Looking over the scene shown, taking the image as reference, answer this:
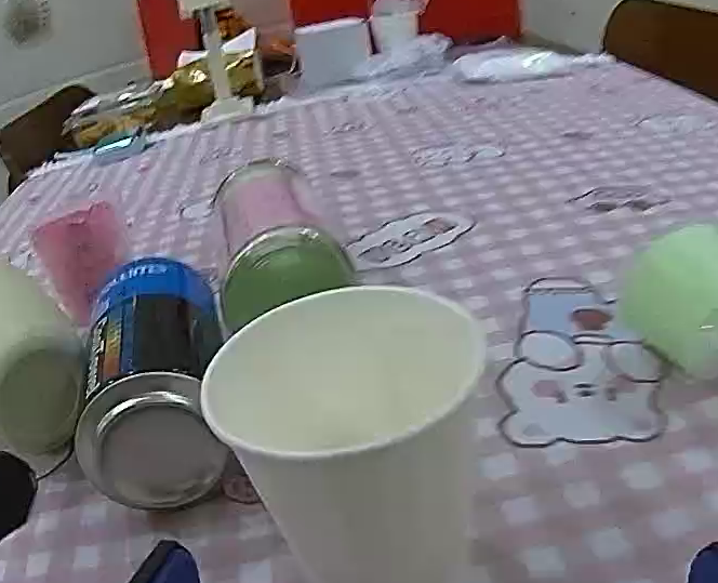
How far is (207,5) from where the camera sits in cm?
79.7

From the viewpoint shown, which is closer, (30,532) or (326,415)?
(326,415)

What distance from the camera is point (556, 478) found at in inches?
9.15

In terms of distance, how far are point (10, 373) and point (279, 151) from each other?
0.449 meters

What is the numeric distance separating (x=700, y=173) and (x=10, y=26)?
4.434 ft

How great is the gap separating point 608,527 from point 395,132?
0.521m

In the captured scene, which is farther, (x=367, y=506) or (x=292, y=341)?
(x=292, y=341)

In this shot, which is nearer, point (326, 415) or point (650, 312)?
point (326, 415)

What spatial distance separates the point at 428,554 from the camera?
0.558 feet

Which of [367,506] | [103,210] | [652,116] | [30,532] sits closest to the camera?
[367,506]

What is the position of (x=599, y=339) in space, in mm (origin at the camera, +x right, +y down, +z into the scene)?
(114, 22, 304)

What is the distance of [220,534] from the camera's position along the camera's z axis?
0.237m

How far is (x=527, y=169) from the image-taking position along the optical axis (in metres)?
0.518

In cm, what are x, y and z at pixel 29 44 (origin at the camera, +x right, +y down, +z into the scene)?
(-71.3, -53.9, 124.1)

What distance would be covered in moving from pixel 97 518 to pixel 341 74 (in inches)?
32.71

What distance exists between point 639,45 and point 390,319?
0.989 m

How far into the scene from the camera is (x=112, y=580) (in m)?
0.224

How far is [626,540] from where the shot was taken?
0.657 feet

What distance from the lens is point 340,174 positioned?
0.574 m

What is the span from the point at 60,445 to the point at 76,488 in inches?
1.23

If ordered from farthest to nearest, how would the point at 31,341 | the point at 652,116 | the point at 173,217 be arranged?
the point at 652,116 > the point at 173,217 > the point at 31,341

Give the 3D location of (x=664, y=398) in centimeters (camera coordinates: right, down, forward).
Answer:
(12.8, 4.4, 25.8)

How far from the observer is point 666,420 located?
0.246 meters
